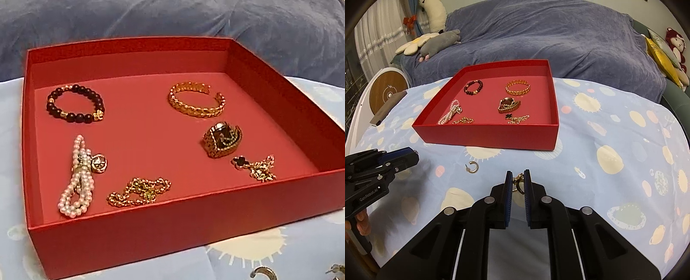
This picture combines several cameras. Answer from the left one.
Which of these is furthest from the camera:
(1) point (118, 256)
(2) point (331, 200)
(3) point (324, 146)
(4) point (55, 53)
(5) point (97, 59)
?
(5) point (97, 59)

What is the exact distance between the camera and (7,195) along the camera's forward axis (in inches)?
8.06

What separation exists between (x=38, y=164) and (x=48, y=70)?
0.439ft

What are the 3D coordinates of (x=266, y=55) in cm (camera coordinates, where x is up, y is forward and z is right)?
(25.6, 88.6, 26.7)

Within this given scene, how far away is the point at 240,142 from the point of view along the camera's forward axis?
0.289 meters

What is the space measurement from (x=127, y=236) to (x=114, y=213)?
21mm

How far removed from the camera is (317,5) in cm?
108.6

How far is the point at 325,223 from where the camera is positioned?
227mm

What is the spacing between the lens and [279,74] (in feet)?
1.027

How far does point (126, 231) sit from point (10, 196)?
4.11 inches

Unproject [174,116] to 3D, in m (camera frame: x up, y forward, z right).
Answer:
(0.022, 0.310, 0.002)

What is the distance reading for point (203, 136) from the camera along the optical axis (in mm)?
289

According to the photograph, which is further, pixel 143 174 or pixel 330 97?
pixel 330 97

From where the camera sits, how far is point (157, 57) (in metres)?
0.367

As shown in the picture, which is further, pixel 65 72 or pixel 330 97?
pixel 330 97

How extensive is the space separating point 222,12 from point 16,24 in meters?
0.525

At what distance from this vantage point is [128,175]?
237 mm

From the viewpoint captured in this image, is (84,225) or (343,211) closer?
(84,225)

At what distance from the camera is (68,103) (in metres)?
0.311

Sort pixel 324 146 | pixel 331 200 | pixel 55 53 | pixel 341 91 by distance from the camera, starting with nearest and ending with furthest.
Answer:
pixel 331 200 → pixel 324 146 → pixel 55 53 → pixel 341 91

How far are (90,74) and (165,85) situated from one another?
0.085m

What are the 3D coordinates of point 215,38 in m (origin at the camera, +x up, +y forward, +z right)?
(0.127, 0.377, 0.052)

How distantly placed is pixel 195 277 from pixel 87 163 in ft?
0.360
